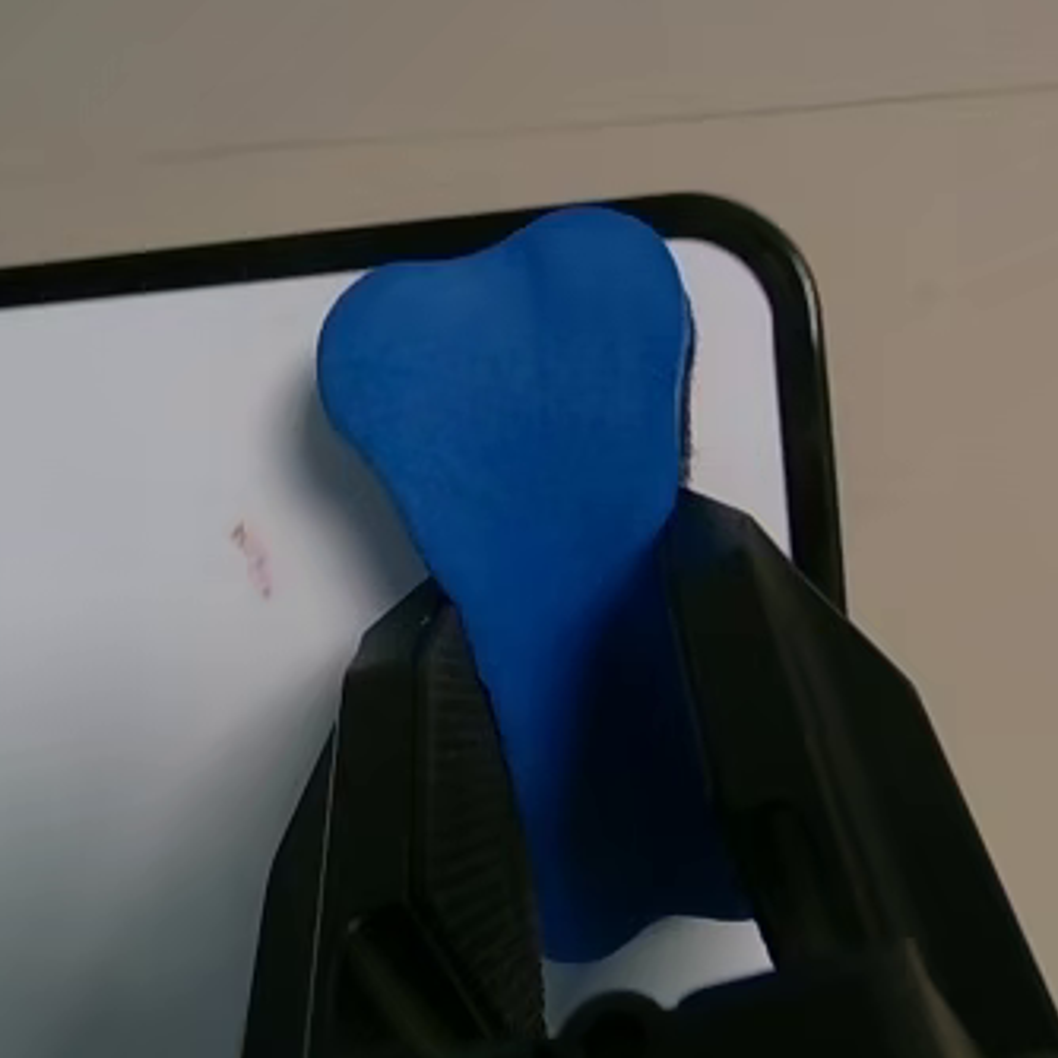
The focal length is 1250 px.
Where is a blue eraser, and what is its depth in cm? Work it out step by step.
Pixel: (511, 378)
Opposite edges: (474, 255), (685, 912)
Size in the image = sqrt((685 - 474)**2 + (912 - 255)**2) = 690 px
Physical size ~ 7.2 cm
Depth = focal length * physical size / size in the image = 1250 * 7.2 / 690 = 13.0 cm
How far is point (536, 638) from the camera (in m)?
0.125
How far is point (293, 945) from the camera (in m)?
0.088
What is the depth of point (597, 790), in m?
0.126
